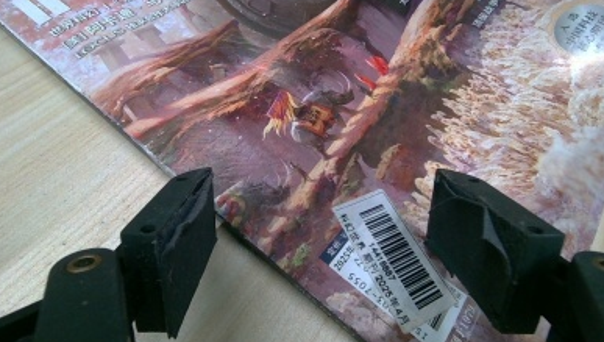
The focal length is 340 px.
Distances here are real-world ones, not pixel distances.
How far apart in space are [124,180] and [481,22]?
174 millimetres

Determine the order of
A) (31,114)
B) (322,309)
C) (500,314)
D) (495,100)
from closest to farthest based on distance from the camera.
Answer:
(500,314), (322,309), (31,114), (495,100)

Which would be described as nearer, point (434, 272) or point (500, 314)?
point (500, 314)

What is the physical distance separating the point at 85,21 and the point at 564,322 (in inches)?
7.38

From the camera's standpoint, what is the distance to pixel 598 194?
0.409 ft

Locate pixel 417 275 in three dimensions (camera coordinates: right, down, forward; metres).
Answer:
(0.035, 0.032, 0.102)

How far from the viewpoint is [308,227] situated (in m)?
0.11

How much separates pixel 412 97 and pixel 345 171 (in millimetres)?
47

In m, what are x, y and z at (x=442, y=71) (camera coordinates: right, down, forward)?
(0.061, -0.043, 0.149)

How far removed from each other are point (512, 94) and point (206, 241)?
13.9cm

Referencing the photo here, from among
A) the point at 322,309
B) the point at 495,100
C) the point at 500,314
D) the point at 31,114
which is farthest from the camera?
the point at 495,100

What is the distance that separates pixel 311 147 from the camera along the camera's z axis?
0.12 meters

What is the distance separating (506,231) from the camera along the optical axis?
6.9 cm

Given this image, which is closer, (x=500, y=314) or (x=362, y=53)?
(x=500, y=314)

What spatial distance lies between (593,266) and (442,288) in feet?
0.15

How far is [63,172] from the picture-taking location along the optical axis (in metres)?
0.11

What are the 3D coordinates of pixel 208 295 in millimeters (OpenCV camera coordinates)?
(-27, 35, 95)

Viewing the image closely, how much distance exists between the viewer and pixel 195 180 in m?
0.08

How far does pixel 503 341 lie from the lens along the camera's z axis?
95 millimetres

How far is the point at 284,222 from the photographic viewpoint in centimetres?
10.7

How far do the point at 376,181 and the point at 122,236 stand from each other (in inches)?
3.20

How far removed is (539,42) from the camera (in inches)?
6.55

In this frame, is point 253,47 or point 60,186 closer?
point 60,186
